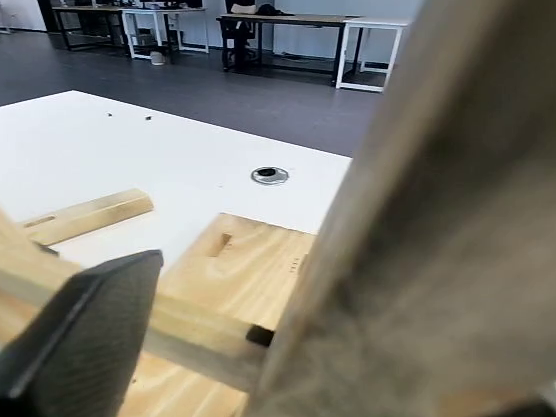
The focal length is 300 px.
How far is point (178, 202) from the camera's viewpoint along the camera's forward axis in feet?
1.163

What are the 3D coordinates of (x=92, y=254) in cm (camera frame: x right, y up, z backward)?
(-17.7, -4.4, -28.4)

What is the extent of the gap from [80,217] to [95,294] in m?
0.295

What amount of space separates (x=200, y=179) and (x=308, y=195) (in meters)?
0.143

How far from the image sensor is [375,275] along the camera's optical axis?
6.0 centimetres

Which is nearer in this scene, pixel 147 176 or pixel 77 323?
pixel 77 323

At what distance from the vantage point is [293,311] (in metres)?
0.078

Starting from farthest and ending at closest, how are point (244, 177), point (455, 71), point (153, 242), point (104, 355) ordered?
point (244, 177), point (153, 242), point (104, 355), point (455, 71)

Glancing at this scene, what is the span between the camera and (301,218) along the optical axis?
33.5 centimetres

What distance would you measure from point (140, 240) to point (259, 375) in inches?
9.74

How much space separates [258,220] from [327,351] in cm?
25.6

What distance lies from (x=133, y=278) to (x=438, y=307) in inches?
2.80

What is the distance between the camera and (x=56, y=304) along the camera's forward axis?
0.060m

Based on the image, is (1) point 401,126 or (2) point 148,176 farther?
(2) point 148,176

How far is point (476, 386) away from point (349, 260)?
3.9 cm

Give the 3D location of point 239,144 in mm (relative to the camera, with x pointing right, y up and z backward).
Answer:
(-62, 102, -484)

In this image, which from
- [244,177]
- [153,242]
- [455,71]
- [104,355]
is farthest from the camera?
[244,177]

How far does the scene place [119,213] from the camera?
324mm

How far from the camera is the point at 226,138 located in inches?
19.66

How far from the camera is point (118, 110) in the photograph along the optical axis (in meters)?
0.585

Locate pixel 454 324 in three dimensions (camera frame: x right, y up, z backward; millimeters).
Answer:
(35, -23, -60)

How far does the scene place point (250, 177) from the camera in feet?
1.328

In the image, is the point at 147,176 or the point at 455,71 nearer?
the point at 455,71
